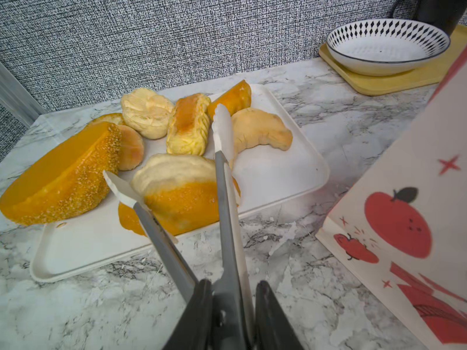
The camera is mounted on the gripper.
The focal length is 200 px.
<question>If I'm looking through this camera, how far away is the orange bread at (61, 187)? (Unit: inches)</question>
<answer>8.3 in or so.</answer>
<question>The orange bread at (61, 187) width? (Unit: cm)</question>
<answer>My estimate is 8.6 cm.</answer>
